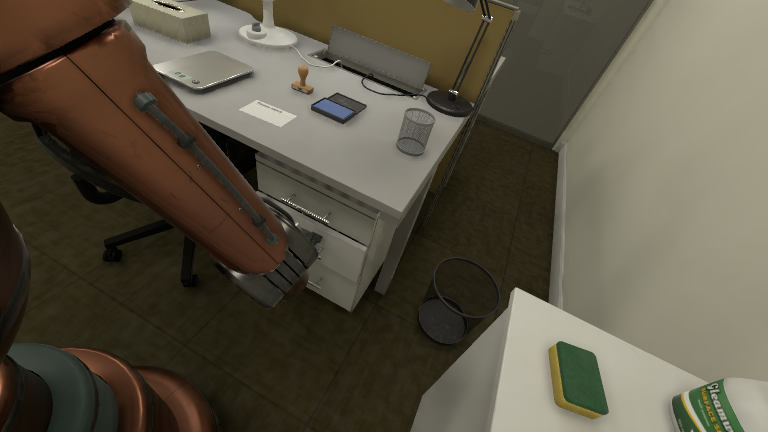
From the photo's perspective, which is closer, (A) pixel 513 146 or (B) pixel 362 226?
(B) pixel 362 226

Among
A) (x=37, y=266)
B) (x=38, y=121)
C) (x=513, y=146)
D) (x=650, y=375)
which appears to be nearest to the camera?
(x=38, y=121)

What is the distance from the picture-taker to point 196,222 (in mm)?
274

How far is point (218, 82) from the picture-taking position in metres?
0.871

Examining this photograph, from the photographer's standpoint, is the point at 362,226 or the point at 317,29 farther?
the point at 317,29

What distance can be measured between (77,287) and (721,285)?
6.437ft

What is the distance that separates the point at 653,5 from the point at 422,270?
7.489 feet

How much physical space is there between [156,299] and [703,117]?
2083 millimetres

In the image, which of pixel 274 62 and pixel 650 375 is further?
pixel 274 62

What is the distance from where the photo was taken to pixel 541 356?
533 millimetres

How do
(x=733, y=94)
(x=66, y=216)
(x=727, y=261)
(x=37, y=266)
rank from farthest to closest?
(x=66, y=216) → (x=37, y=266) → (x=733, y=94) → (x=727, y=261)

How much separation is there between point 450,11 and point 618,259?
3.581 ft

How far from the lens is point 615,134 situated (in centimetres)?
179.6

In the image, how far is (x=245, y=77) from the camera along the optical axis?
0.957 metres

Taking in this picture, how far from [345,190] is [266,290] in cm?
38.1

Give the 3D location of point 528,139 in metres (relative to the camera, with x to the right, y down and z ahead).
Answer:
(1.284, -0.680, 2.808)

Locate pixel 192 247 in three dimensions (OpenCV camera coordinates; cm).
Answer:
(-75.1, 12.4, 124.0)

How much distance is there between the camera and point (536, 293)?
1.591 m

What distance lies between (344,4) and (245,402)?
144.3 centimetres

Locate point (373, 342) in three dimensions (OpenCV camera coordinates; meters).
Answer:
(-0.041, 0.496, 1.239)

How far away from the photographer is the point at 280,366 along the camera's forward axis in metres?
1.109

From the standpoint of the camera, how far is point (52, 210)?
53.01 inches

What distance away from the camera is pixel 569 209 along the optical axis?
1.929m
